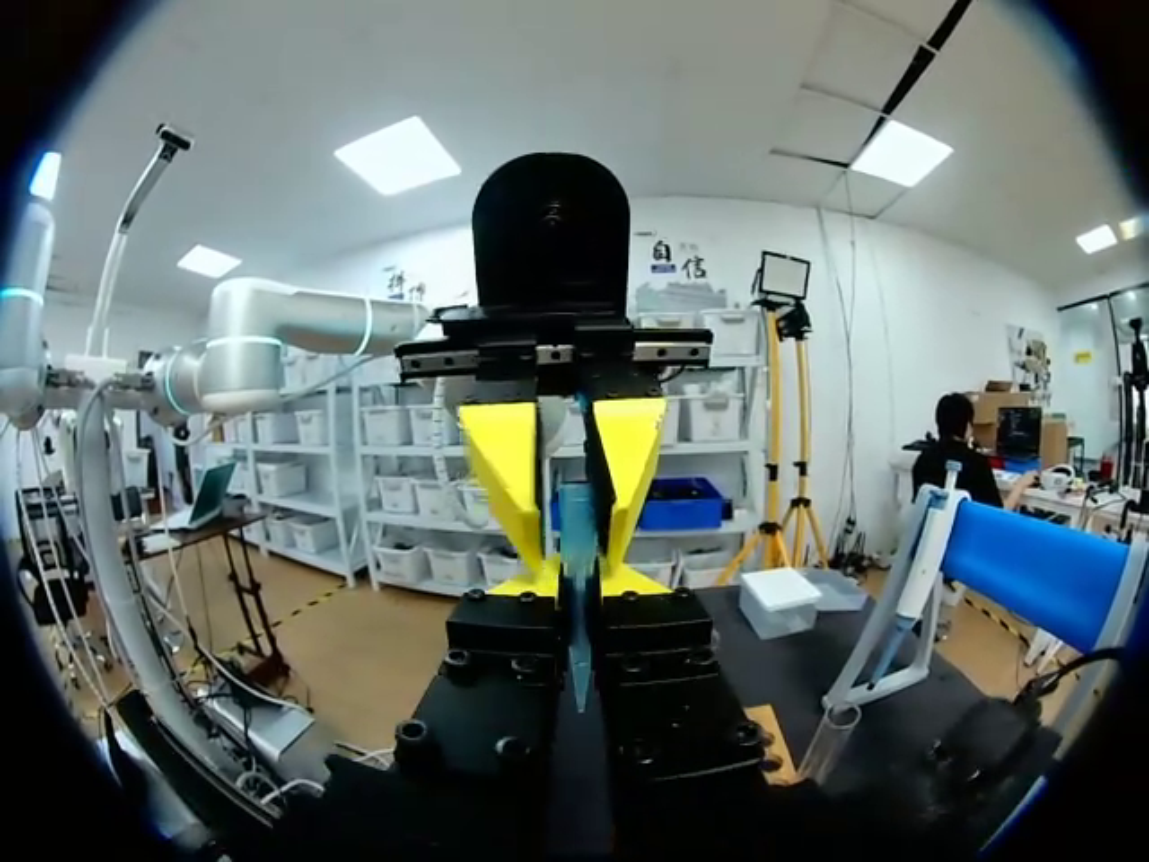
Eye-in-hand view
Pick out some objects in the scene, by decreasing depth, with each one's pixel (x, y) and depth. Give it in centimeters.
white storage bin: [280, 480], 226.6 cm
white storage bin: [280, 532], 224.5 cm
white storage bin: [313, 536], 221.6 cm
white storage bin: [271, 428], 215.1 cm
white storage bin: [313, 430], 209.0 cm
white storage bin: [397, 494], 208.7 cm
white plastic box: [381, 424], 203.8 cm
white storage bin: [422, 417], 203.4 cm
white storage bin: [447, 568], 201.3 cm
white storage bin: [401, 564], 199.6 cm
white storage bin: [431, 500], 198.4 cm
white storage bin: [499, 566], 195.7 cm
white storage bin: [647, 320], 185.8 cm
white storage bin: [715, 415], 175.8 cm
white storage bin: [735, 331], 174.8 cm
white storage bin: [778, 602], 47.0 cm

